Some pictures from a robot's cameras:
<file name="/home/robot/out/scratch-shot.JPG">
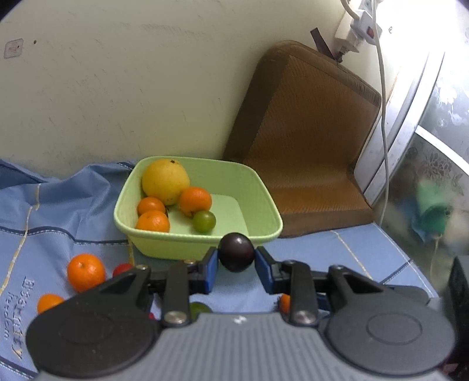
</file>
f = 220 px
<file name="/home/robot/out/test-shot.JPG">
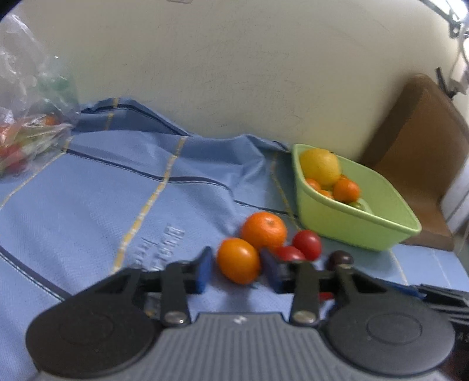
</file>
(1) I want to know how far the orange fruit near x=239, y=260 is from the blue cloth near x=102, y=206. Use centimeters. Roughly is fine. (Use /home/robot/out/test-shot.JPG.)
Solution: 13 cm
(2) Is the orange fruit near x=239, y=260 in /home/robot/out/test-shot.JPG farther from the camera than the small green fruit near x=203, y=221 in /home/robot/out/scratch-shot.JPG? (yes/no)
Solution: No
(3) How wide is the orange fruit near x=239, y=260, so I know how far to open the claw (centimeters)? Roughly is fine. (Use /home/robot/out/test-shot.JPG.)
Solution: 3 cm
